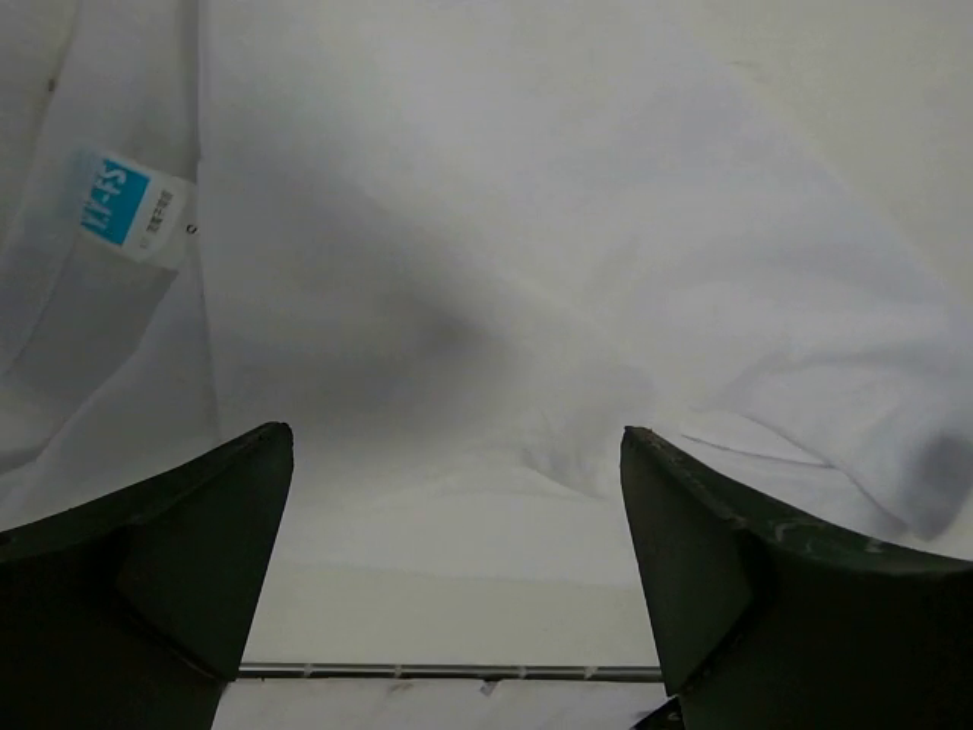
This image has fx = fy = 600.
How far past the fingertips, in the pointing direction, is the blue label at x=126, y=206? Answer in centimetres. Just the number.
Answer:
4.4
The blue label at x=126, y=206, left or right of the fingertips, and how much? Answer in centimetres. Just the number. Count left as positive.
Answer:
8.3
